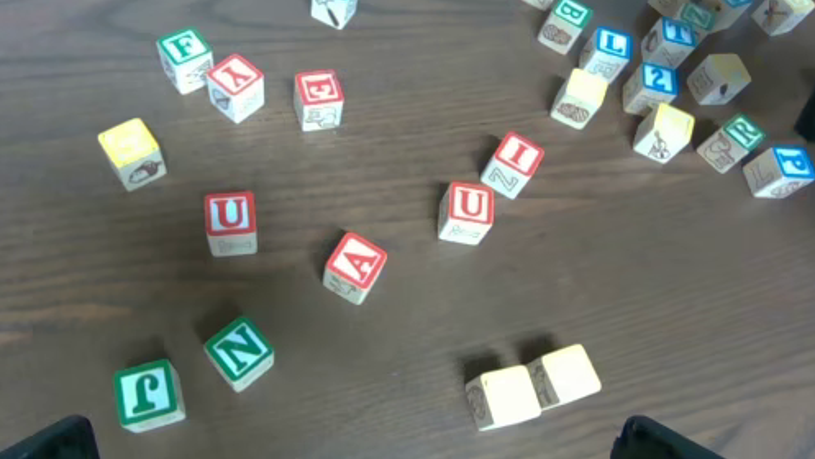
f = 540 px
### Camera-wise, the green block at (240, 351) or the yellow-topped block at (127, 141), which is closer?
The green block.

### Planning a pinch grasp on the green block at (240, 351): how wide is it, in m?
0.030 metres.

